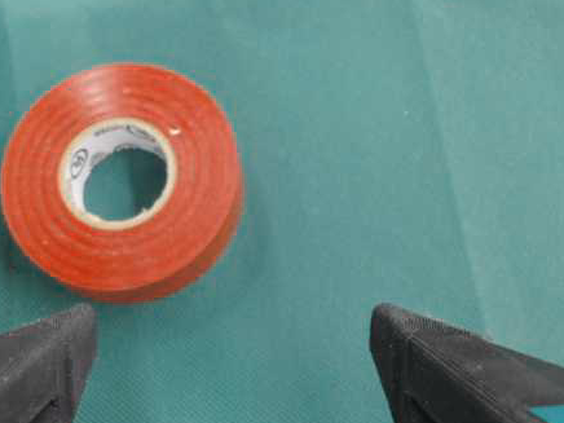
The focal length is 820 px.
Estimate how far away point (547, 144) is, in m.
0.26
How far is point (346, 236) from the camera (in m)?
0.26
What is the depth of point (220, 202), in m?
0.24
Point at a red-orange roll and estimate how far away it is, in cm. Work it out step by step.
Position in the image: (108, 109)
Opposite edges: (40, 267), (210, 97)
Span in the image = sqrt((210 - 40)^2 + (267 - 97)^2) = 240 px
Actual span: about 7.3 cm
Distance from the camera = focal length * actual span / span in the image = 820 * 7.3 / 240 = 24.9 cm
